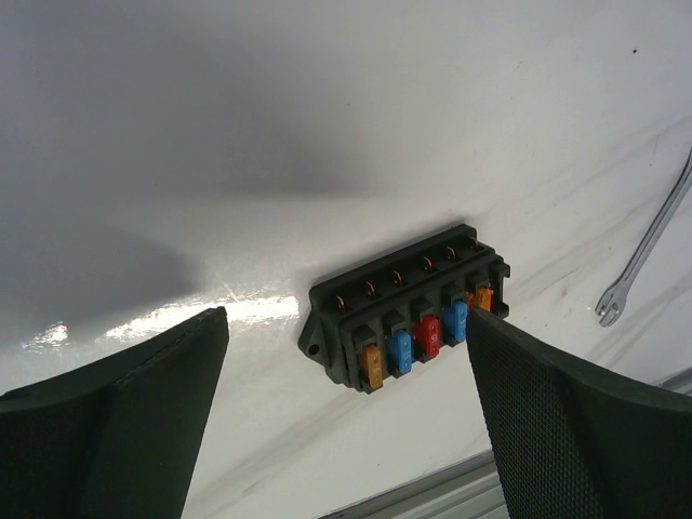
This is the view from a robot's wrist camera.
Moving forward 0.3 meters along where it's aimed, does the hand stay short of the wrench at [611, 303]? no
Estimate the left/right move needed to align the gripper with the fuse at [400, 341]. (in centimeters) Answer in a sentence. The left/right displacement of the fuse at [400, 341] relative to the tool tip is 2.9 centimeters right.
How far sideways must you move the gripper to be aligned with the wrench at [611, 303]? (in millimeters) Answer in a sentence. The sideways correction needed to align the end effector with the wrench at [611, 303] is 219 millimeters right.
